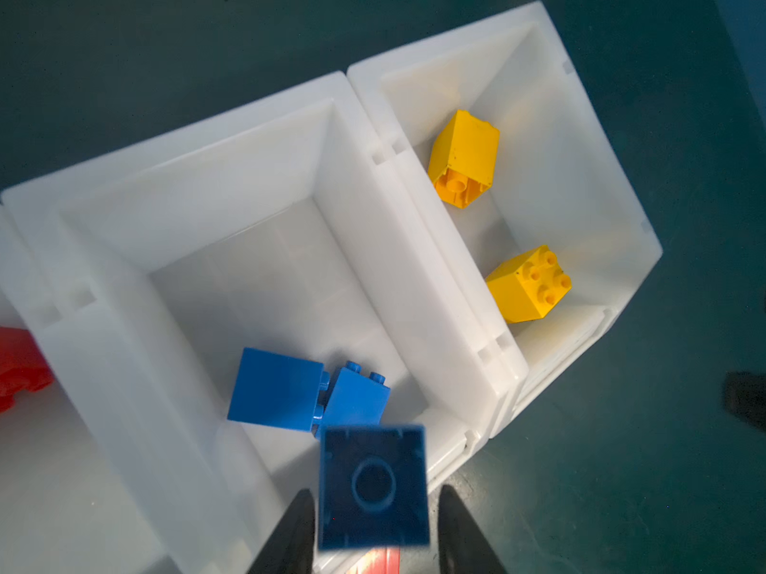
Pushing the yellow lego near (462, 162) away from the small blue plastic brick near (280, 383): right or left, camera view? Right
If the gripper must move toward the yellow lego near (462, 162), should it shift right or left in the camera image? Right
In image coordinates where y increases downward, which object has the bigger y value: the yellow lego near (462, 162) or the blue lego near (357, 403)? The blue lego
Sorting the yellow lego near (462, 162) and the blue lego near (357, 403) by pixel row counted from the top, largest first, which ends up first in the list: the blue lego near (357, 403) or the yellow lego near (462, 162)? The blue lego
